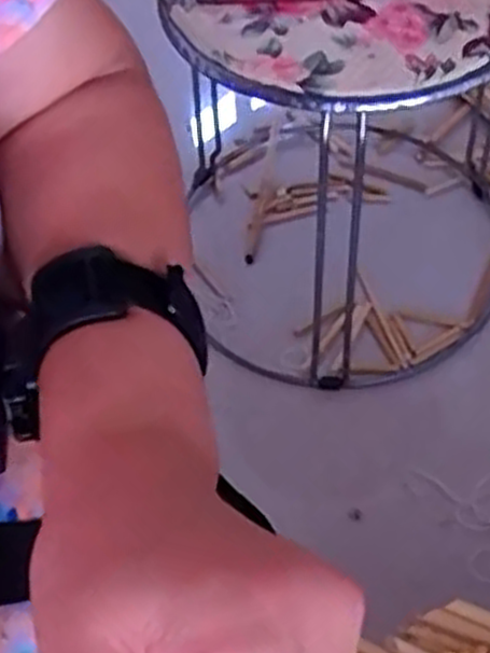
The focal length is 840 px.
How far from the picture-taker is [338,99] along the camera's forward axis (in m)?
0.573

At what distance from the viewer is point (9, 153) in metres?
0.339

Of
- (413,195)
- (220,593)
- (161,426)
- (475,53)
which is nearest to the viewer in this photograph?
(220,593)

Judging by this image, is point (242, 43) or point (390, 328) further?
point (390, 328)

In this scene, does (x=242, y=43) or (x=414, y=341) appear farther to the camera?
(x=414, y=341)

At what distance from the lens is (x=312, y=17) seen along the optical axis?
61.9 centimetres

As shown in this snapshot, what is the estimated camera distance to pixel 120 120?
358 mm

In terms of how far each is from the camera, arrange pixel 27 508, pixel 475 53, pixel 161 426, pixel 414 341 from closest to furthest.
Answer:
1. pixel 161 426
2. pixel 27 508
3. pixel 475 53
4. pixel 414 341

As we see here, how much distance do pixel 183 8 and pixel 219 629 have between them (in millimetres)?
540

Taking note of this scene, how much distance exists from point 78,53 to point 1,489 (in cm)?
18.0

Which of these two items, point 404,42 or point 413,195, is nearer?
point 404,42

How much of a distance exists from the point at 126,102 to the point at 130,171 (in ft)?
0.147

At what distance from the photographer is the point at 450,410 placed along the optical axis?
763 millimetres

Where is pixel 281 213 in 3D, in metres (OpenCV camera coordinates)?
(0.041, -0.124, 0.953)

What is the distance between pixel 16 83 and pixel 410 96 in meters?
0.306

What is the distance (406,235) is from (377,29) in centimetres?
33.7

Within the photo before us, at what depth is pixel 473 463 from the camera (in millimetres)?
730

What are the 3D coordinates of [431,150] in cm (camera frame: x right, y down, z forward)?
(21.4, -20.1, 98.1)

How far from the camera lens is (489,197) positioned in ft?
3.064

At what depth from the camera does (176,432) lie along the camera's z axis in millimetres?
254

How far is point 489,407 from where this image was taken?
30.32 inches

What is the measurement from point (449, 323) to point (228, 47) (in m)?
0.365

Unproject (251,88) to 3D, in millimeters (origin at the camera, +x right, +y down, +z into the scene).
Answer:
(5, -162, 597)
